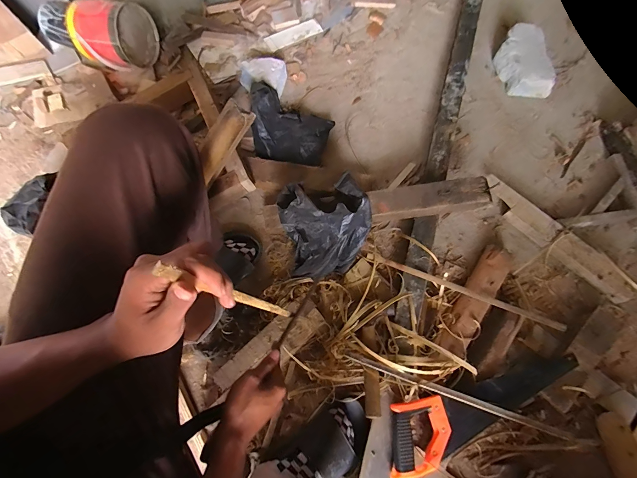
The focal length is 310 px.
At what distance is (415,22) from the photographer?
3.310 ft

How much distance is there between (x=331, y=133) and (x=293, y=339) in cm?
55.6

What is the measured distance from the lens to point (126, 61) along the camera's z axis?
878 mm

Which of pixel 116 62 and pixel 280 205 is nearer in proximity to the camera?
pixel 280 205

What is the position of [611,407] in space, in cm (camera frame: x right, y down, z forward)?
(58.7, 33.8, 62.3)

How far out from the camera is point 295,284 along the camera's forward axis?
0.690 m

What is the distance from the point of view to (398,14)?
1.014 meters

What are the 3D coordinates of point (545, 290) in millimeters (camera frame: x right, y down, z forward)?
(540, 123, 739)

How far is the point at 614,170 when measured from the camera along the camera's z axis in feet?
2.675

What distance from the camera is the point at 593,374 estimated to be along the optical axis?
26.27 inches

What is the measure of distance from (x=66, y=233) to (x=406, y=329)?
1.923 feet

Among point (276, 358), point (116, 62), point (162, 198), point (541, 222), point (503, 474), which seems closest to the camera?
point (162, 198)

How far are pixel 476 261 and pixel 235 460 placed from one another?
645 mm

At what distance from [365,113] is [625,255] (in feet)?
2.480

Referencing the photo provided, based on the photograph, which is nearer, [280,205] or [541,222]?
[280,205]

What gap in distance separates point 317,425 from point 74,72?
1190 mm

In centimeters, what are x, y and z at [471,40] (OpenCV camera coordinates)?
(45.9, -59.4, 92.9)

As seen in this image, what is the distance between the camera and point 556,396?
0.628 metres

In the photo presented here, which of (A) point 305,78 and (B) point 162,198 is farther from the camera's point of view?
(A) point 305,78

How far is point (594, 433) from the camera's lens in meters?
0.624

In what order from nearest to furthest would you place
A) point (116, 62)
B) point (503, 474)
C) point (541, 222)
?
point (503, 474) < point (541, 222) < point (116, 62)

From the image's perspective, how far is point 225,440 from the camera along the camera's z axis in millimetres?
386

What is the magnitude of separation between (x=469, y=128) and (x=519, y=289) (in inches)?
17.95
